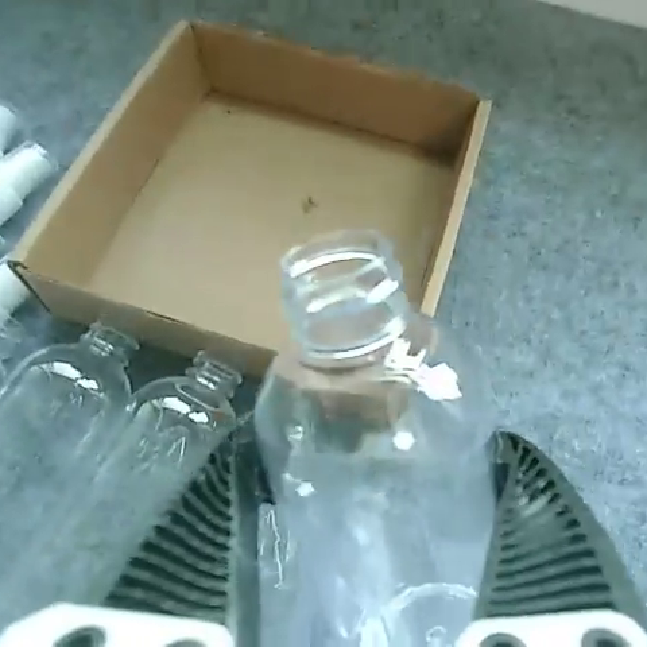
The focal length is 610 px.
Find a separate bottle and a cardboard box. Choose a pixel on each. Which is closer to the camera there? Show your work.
Separate bottle: pixel (177, 421), depth ~ 23.8 cm
Cardboard box: pixel (245, 144), depth ~ 30.6 cm
Comparison: 23.8 < 30.6
Closer: separate bottle
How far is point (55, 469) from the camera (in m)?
0.225
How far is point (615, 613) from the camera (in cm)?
7.6
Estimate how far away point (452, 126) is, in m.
0.300
